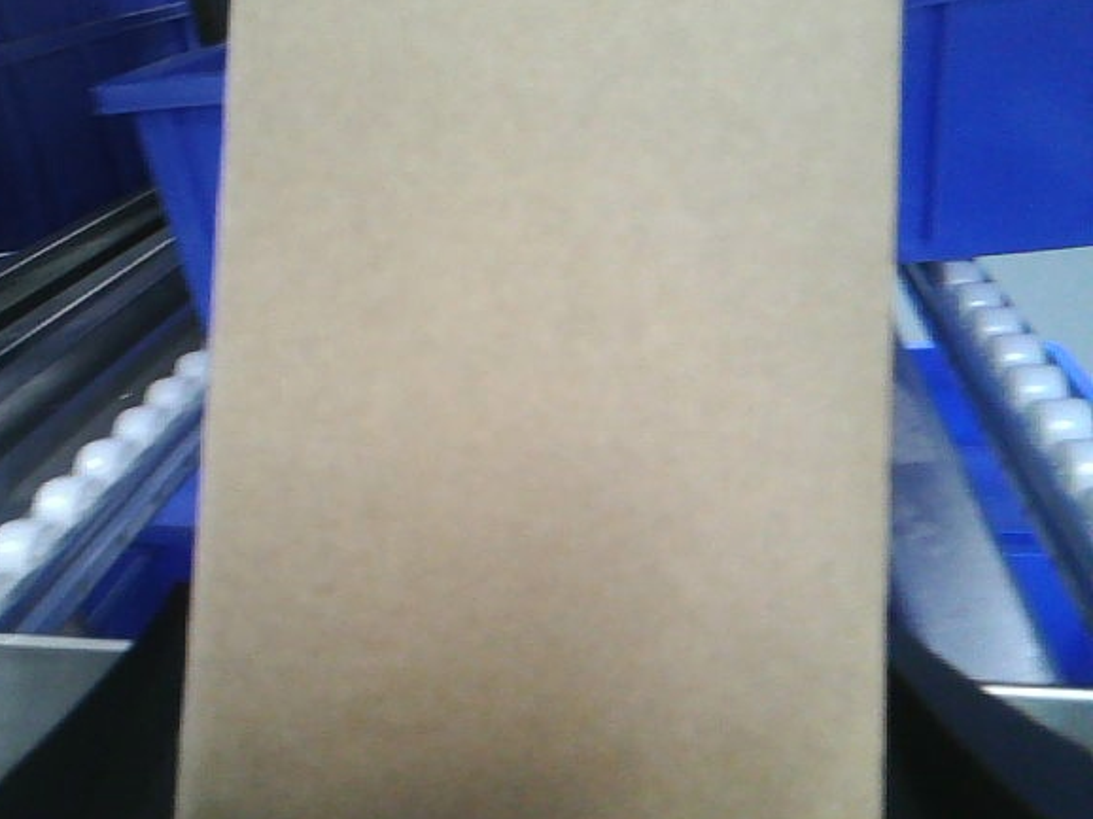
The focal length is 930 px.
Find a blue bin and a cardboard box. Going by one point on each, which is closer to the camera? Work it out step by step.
Blue bin: pixel (1001, 114), depth ~ 52.7 cm
Cardboard box: pixel (545, 435), depth ~ 7.9 cm
Compare the depths: 7.9 < 52.7
Closer: cardboard box
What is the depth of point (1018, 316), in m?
0.549
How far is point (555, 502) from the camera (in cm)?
7.9
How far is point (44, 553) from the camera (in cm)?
42.1
